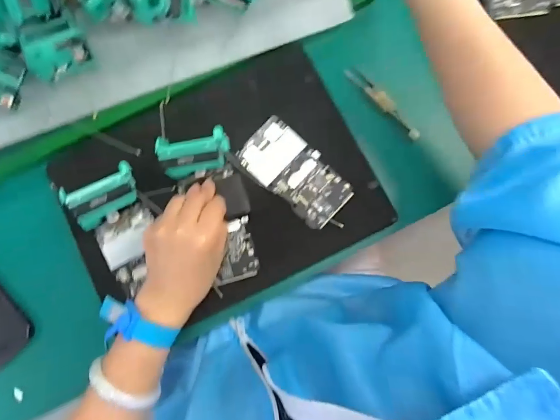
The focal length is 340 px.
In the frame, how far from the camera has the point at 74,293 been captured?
1.371ft

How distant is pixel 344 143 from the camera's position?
403 millimetres

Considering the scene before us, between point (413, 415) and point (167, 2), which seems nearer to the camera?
point (413, 415)

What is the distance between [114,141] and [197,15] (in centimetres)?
18.2

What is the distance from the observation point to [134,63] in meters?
0.396

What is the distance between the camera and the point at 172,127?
1.267 feet

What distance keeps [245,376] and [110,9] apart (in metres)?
0.441

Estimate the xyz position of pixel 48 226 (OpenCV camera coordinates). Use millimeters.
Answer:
(-295, 20, 401)

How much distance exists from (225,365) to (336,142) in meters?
0.279

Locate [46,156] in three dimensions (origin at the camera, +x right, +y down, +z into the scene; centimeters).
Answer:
(-27.8, -6.4, 37.5)

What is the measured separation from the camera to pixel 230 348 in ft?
1.279

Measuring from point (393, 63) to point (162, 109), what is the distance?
0.298 metres

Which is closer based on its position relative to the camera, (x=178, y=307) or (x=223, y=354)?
(x=178, y=307)

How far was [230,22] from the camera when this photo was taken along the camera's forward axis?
0.413m

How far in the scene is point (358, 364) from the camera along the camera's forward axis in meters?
0.273

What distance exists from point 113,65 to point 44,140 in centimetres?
12.3

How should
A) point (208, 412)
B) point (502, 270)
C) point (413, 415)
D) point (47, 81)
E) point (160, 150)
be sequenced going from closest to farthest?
point (413, 415) < point (502, 270) < point (208, 412) < point (160, 150) < point (47, 81)

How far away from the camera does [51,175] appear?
37.5 cm

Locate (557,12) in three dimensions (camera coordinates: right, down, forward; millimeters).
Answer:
(305, -220, 407)

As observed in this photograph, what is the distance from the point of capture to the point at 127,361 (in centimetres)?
30.7

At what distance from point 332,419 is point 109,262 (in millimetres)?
278

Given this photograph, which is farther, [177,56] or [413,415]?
[177,56]

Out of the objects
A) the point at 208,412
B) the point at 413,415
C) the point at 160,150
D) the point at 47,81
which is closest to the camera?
the point at 413,415
